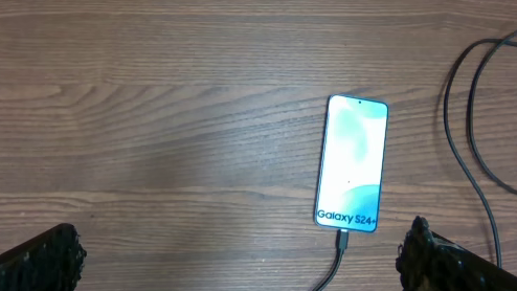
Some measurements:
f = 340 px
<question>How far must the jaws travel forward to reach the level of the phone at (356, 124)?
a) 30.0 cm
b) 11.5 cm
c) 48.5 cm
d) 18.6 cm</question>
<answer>a</answer>
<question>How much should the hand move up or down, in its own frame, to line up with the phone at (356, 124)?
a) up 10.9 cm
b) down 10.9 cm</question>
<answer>b</answer>
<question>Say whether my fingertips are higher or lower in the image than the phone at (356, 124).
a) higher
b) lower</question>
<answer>b</answer>
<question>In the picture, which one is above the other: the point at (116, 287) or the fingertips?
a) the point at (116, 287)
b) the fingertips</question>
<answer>b</answer>
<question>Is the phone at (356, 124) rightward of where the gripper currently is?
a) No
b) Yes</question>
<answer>b</answer>
